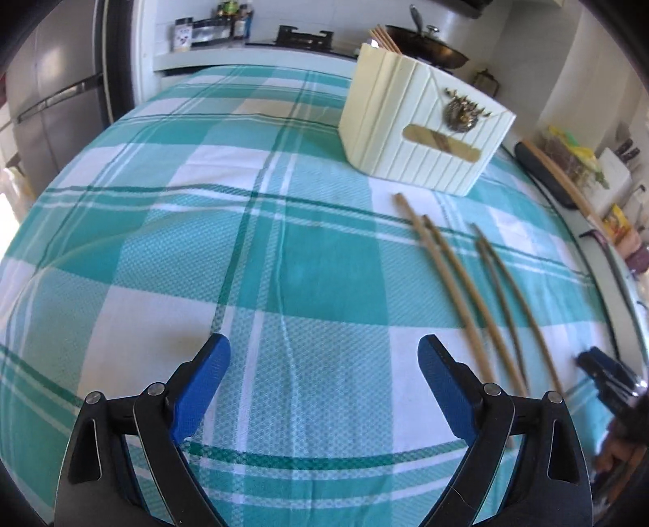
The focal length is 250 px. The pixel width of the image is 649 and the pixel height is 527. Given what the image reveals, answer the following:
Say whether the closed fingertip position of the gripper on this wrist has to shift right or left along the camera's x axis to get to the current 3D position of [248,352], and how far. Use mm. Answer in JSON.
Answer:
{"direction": "left", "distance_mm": 38}

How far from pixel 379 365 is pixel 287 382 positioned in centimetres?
5.1

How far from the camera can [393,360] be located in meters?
0.13

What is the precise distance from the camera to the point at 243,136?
0.24 m

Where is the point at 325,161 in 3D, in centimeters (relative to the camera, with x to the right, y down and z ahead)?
(0.3, -10.6, 23.5)

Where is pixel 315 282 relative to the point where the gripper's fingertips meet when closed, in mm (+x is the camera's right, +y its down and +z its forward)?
(-4, -26, 22)

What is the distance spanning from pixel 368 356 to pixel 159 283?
13.0 centimetres

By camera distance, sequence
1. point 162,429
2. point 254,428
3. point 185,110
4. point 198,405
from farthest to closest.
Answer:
1. point 185,110
2. point 254,428
3. point 198,405
4. point 162,429

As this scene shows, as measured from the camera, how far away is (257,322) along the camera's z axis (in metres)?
0.13

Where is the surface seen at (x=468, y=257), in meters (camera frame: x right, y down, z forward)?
(0.131, -0.010, 0.199)

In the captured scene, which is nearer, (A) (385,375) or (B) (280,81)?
(A) (385,375)

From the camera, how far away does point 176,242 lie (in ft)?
0.48

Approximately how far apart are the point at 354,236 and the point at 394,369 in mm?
98

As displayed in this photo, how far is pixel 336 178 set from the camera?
0.725 feet

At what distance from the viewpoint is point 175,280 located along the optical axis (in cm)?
13.2

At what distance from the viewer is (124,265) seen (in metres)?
0.13

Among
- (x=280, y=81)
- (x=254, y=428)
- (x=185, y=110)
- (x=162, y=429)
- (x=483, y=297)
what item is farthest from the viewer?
(x=280, y=81)

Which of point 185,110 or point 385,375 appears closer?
point 385,375

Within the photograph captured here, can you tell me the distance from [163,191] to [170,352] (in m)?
0.14

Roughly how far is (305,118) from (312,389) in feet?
1.05

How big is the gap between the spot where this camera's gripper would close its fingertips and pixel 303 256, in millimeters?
54

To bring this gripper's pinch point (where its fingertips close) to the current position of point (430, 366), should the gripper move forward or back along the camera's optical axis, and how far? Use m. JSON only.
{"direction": "back", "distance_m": 0.034}

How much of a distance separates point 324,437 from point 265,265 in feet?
0.34

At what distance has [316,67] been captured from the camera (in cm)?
47.5

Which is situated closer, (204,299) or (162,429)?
(162,429)

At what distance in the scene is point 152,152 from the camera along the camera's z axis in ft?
0.65

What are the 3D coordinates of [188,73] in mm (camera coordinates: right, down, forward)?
(-371, -538, 460)
